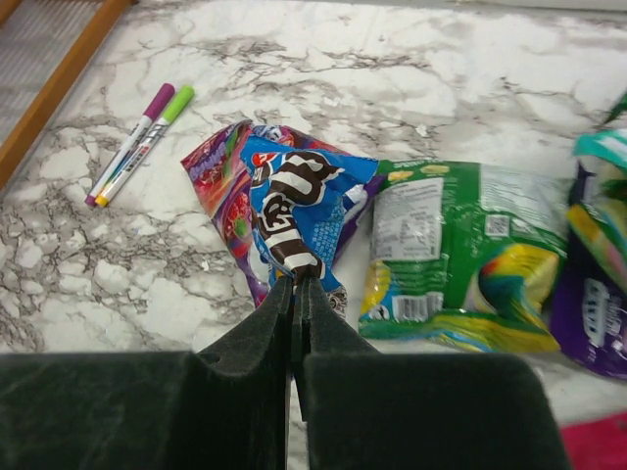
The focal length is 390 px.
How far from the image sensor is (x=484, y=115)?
12.13 inches

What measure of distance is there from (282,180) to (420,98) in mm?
224

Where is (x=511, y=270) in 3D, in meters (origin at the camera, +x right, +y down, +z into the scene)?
(0.111, 0.019, 0.217)

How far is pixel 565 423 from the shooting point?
0.706 feet

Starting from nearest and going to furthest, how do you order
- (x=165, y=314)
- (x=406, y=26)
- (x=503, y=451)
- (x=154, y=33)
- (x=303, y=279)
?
(x=503, y=451), (x=303, y=279), (x=165, y=314), (x=406, y=26), (x=154, y=33)

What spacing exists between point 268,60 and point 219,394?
0.396 metres

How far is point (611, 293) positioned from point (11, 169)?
0.501 meters

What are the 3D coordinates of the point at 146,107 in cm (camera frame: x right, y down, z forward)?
(-17.2, -13.2, 38.9)

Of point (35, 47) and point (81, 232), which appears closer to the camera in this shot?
point (81, 232)

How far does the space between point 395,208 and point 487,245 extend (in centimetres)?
5.9

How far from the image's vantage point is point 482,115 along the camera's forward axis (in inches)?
12.14

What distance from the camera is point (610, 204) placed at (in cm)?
19.5

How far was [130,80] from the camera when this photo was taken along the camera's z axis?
16.18 inches

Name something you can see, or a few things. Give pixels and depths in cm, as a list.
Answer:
- purple packet (211,171): 30.3 cm
- green packet (441,246): 22.5 cm
- blue snack packet (300,196): 15.5 cm
- tabletop (470,59): 33.4 cm

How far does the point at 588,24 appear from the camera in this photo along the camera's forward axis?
32.5cm

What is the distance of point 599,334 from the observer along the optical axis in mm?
215

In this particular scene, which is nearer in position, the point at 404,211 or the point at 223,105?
the point at 404,211

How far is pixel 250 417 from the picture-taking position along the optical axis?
5.2 cm
